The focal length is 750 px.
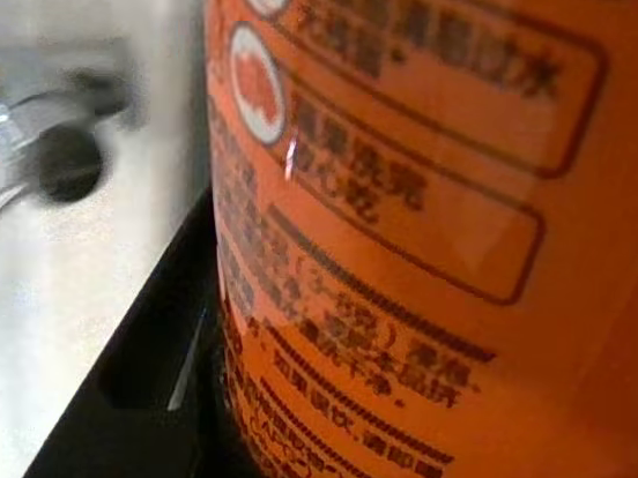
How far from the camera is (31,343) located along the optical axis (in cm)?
56.0

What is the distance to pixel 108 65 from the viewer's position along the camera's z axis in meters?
0.401

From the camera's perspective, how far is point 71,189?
0.367 m

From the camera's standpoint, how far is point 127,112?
1.290ft

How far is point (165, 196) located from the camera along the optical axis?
1.419 feet

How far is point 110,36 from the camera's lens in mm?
426
